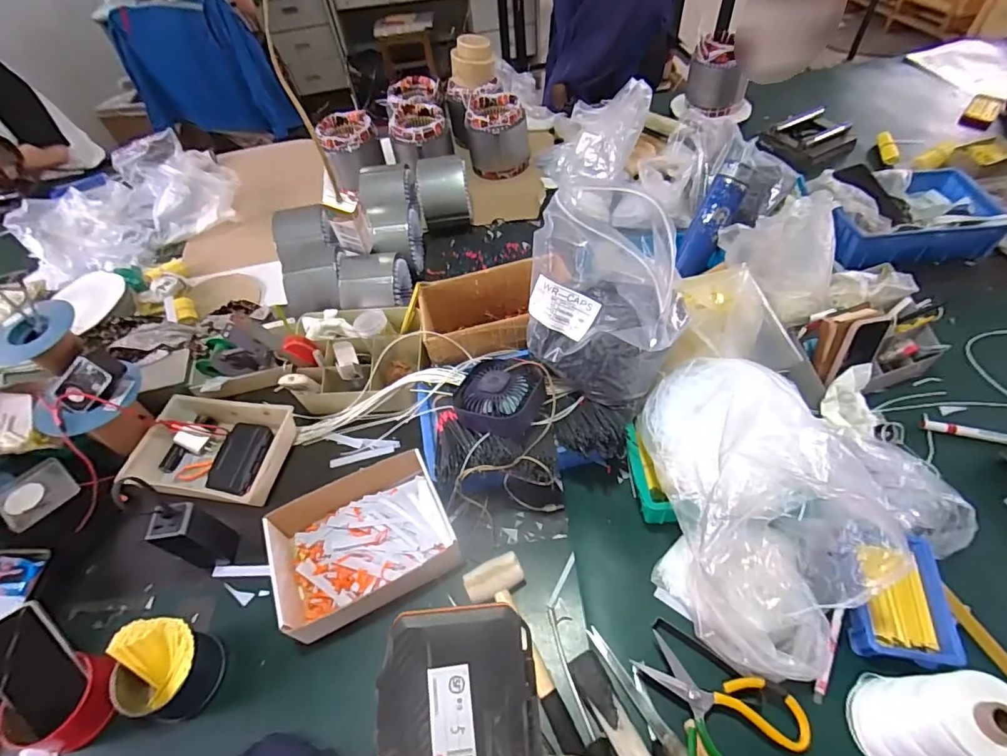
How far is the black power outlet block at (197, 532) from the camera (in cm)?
70.4
